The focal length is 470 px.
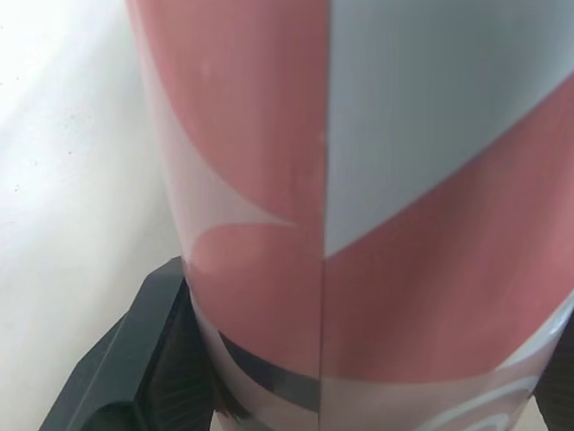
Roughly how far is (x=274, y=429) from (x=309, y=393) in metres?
0.010

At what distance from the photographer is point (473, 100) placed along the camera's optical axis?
0.046 metres

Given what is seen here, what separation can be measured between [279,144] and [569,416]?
5.8 cm

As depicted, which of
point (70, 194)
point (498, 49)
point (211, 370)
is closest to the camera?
point (498, 49)

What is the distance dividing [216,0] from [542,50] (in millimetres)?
32

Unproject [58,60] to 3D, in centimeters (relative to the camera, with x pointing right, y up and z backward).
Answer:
(-10.7, 7.4, -23.5)

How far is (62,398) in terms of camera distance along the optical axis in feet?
0.197

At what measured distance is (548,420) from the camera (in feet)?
0.230

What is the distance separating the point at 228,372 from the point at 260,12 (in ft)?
0.150

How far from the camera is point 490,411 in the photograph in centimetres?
6.0

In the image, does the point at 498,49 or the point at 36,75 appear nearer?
the point at 498,49

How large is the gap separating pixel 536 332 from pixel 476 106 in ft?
0.102

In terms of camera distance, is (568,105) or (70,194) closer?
(568,105)

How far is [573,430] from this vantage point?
6.4 cm

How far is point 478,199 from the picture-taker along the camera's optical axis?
5.1 cm

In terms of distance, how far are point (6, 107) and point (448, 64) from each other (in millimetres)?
228

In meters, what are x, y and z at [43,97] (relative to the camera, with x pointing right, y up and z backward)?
(-0.108, 0.053, -0.222)

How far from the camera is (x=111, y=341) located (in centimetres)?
6.6

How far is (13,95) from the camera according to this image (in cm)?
22.6

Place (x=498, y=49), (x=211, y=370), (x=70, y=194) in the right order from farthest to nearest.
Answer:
1. (x=70, y=194)
2. (x=211, y=370)
3. (x=498, y=49)

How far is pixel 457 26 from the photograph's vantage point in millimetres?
43

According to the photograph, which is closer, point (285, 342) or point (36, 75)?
point (285, 342)

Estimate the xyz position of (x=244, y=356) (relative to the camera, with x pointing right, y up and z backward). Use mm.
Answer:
(-5, -18, -60)
